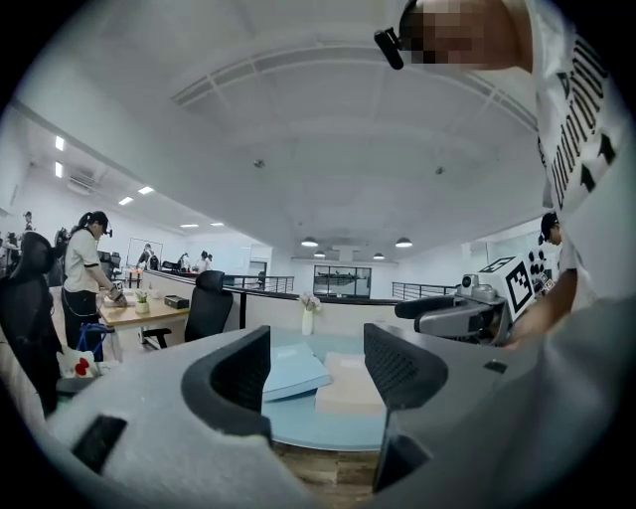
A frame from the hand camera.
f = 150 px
> Check: the beige folder nearer than 20 cm to camera? Yes or no? If it isn't there, say n/a.
no
> What is the depth value of the point at column 451, row 285, in cm? Use a full sentence.
The distance between the lens and the point at column 451, row 285 is 345.3 cm.
> Please give distance of the blue folder at pixel column 294, row 370 from the point at column 309, row 265. (in cm) Use a full sentence. If it isn't there, say n/a.
As the crow flies, the blue folder at pixel column 294, row 370 to the point at column 309, row 265 is 755.4 cm.
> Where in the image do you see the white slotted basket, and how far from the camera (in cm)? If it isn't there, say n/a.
n/a
